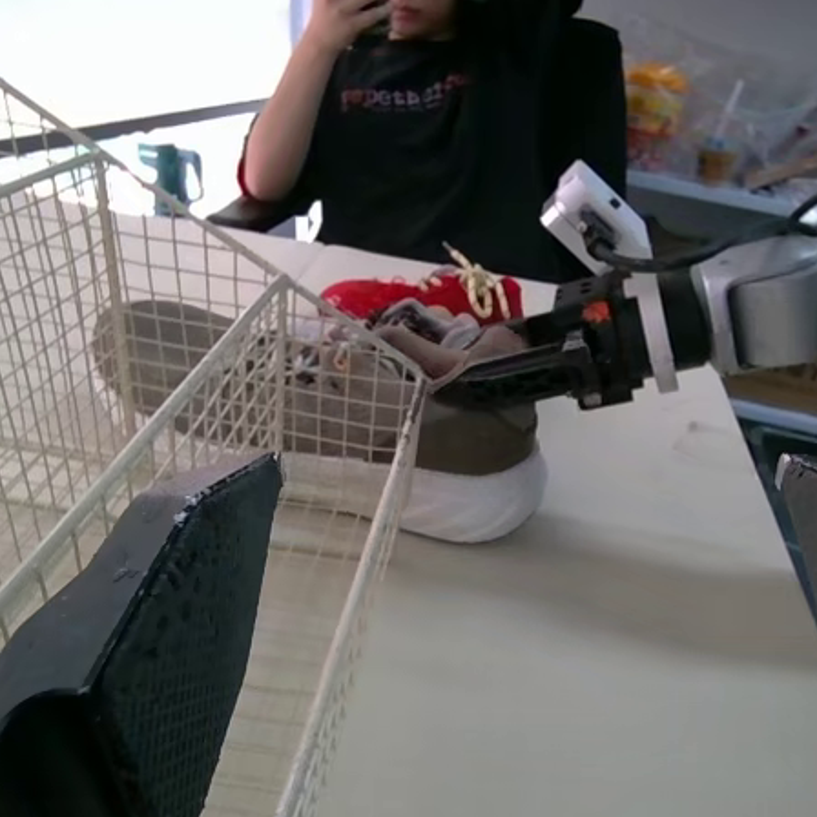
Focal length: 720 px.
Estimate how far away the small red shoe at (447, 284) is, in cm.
56.3
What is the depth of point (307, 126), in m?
1.05
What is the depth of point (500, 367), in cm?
35.2
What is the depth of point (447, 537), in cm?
37.7
